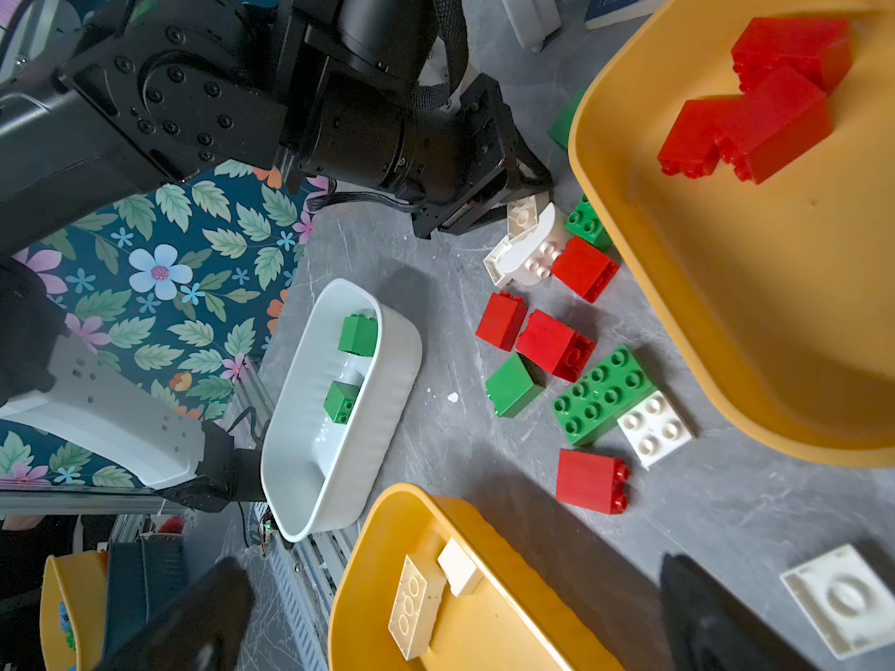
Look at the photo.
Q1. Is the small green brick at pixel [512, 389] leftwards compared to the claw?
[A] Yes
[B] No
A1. B

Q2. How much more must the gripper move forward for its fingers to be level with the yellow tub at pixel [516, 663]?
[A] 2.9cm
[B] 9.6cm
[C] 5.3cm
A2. B

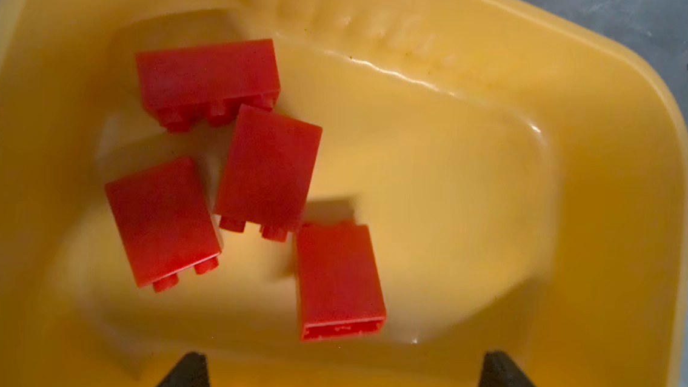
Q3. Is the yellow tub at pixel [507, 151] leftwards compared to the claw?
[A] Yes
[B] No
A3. B

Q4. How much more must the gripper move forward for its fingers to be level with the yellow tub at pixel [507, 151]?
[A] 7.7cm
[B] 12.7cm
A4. B

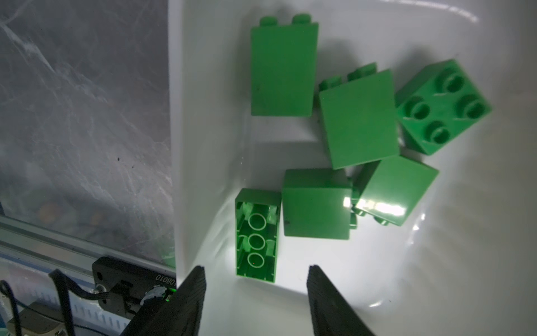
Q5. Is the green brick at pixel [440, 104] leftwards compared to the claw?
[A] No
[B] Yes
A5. A

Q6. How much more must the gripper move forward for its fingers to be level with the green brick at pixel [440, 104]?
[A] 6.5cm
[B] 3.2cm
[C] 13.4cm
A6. B

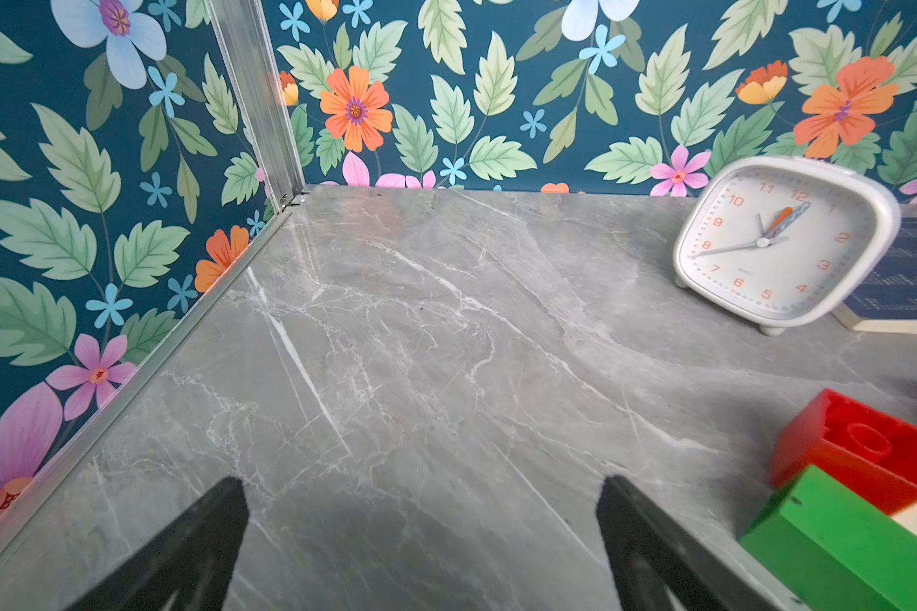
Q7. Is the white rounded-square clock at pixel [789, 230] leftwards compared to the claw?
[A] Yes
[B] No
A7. B

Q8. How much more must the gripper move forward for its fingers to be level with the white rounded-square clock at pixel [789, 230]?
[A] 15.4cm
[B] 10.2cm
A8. A

